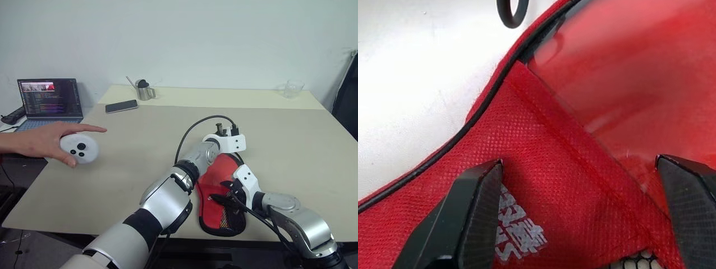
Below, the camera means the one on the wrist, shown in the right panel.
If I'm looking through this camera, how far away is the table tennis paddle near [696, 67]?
Depth: 11.4 cm.
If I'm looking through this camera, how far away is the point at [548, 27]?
Depth: 12.5 cm.
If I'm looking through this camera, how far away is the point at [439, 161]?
Depth: 11.2 cm.
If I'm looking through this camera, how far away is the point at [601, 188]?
Depth: 10.3 cm.
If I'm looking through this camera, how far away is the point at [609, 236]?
Depth: 9.7 cm.
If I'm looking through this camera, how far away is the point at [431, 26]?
Depth: 14.9 cm.
